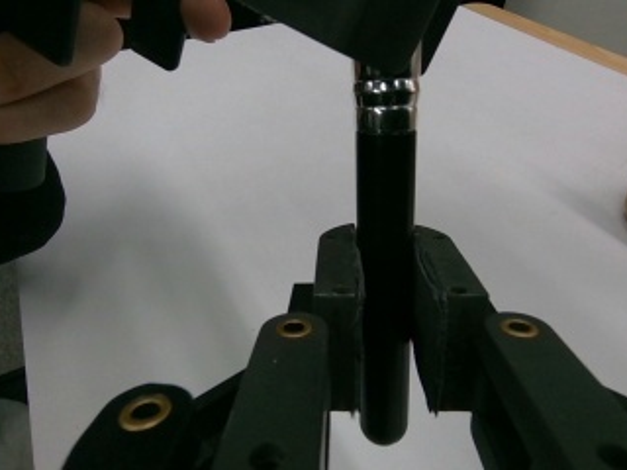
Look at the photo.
- I wonder if pixel (336, 414) is further away from the camera than pixel (277, 228). Reply YES or NO.
- NO
- I wonder if pixel (34, 308) is further away from the camera than pixel (336, 36). Reply YES or NO.
- YES
- I wonder if pixel (578, 128) is further away from the camera than pixel (481, 255). Reply YES or NO.
- YES
